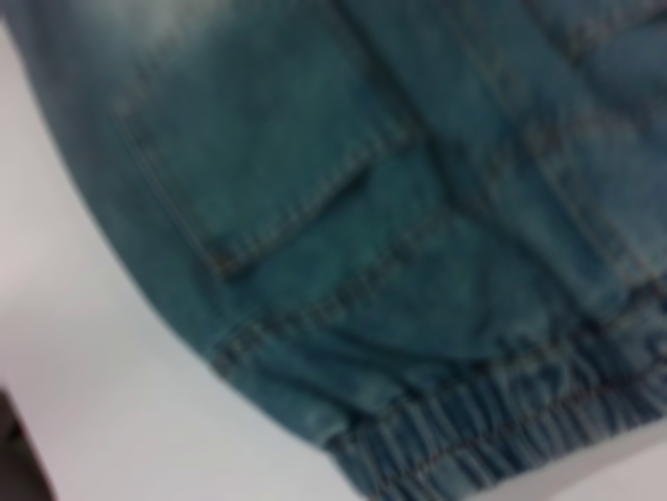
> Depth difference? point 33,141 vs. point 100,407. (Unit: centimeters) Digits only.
4.9
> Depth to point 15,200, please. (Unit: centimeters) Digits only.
33.2
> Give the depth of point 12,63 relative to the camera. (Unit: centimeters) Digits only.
35.7
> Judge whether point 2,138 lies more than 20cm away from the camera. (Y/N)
Y
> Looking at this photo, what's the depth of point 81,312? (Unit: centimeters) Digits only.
30.6
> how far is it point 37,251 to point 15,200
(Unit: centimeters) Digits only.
3.4
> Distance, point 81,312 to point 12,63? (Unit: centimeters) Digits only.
15.5
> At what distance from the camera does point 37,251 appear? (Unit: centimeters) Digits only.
32.1
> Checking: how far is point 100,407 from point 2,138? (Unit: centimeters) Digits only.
16.4
